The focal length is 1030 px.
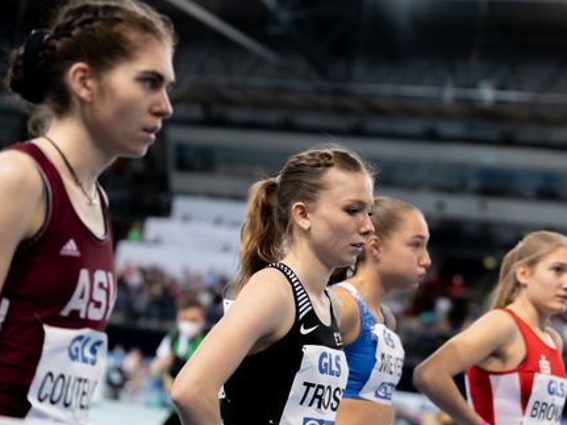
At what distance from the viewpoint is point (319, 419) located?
9.25ft

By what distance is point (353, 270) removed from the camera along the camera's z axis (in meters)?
4.22

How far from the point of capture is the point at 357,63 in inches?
1032

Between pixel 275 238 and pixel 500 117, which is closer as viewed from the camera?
pixel 275 238

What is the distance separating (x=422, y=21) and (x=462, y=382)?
1480 centimetres

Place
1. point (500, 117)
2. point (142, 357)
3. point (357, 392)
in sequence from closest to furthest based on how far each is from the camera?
point (357, 392)
point (142, 357)
point (500, 117)

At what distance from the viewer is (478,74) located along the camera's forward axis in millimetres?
25123

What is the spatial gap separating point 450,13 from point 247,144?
625 cm

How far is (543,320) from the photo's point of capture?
444cm

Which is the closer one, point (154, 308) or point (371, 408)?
point (371, 408)

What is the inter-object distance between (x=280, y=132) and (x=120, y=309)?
8459 mm

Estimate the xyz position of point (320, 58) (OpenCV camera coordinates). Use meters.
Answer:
(0.88, -3.68, 24.78)

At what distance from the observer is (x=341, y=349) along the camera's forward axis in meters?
2.93

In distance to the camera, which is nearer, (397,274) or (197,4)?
(397,274)

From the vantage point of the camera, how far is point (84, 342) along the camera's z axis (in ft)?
6.66

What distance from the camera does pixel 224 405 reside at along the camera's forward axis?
9.04 ft

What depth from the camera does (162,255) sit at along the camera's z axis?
22716 mm

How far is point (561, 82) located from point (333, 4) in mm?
6239

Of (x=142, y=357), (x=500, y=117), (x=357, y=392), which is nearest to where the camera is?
(x=357, y=392)

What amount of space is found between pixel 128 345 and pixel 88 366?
16388 mm

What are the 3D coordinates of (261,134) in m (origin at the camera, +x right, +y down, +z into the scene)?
(-0.57, -1.98, 26.49)

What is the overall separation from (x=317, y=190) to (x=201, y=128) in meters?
24.4

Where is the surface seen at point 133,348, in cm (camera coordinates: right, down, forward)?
(-261, 236, 1808)
